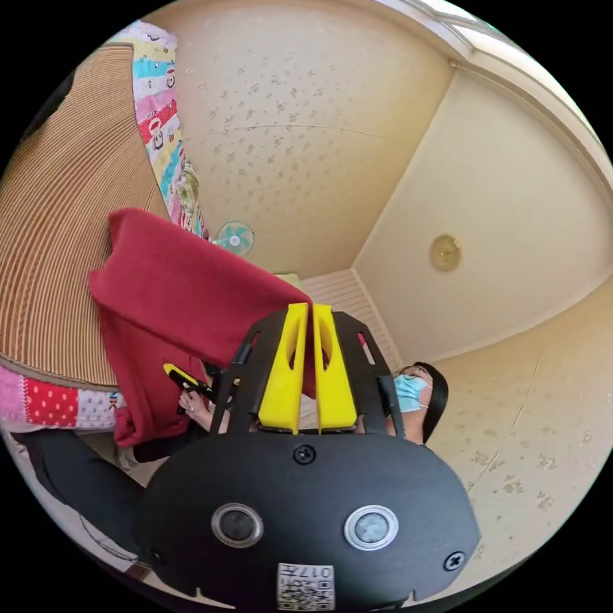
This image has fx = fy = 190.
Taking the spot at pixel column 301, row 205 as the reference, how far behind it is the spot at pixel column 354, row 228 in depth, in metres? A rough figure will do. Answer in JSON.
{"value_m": 0.6}

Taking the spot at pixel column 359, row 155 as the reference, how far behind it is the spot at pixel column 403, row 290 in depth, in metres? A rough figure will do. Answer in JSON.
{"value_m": 1.1}

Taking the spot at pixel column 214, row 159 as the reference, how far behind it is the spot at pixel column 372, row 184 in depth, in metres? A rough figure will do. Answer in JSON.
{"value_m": 0.7}

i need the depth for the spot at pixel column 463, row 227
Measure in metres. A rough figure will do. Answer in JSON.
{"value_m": 1.5}

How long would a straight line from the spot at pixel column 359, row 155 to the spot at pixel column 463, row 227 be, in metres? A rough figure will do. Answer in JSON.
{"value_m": 1.3}

